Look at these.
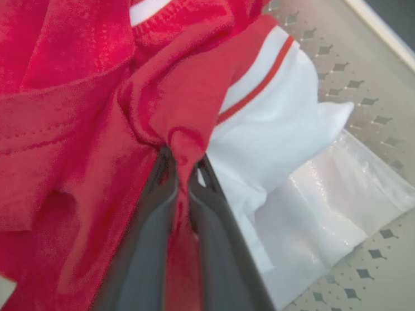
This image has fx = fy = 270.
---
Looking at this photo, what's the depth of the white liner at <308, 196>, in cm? 18.8
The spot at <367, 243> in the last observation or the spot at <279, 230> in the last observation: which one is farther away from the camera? spot at <279, 230> in the last observation
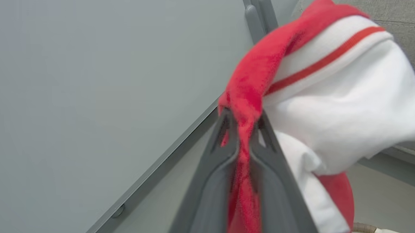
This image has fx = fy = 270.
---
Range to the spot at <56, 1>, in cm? 41.7
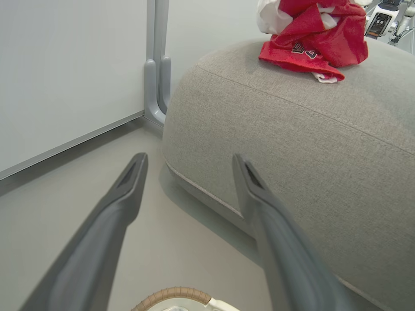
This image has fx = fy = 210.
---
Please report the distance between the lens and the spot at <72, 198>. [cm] 46.2
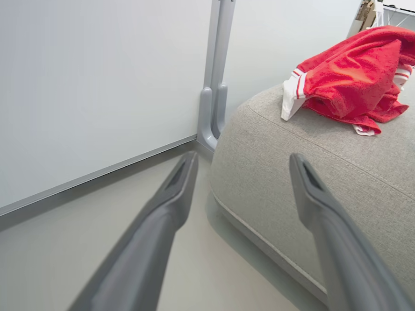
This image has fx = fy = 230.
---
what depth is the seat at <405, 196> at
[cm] 25.8
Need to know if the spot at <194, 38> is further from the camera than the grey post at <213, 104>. no
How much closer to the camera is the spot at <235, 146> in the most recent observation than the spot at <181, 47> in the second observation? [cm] 18.3
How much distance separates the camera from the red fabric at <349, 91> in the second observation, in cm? 10.7
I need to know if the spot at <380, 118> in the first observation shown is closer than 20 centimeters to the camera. yes
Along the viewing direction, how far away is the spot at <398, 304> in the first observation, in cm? 13.7
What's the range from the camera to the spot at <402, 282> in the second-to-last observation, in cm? 29.4
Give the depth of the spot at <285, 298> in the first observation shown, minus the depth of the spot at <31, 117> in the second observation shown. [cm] -27.0
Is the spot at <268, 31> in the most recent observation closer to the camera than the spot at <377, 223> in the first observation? no
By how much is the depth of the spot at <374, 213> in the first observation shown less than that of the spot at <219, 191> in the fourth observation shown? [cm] 31.3
